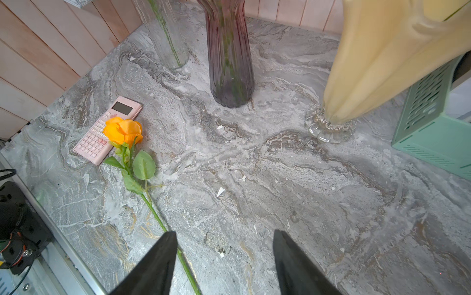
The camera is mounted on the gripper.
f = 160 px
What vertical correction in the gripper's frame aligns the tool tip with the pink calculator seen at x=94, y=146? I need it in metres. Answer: down by 0.083 metres
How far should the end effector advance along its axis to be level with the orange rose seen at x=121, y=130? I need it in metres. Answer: ~0.251 metres
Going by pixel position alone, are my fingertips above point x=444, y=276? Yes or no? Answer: yes
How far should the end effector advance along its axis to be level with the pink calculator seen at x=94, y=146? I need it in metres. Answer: ~0.271 metres
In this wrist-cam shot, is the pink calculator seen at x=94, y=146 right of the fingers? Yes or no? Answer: no
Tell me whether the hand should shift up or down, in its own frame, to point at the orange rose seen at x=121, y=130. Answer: down
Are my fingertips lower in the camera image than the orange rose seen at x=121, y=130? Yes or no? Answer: yes
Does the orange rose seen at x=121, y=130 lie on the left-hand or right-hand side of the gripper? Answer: left
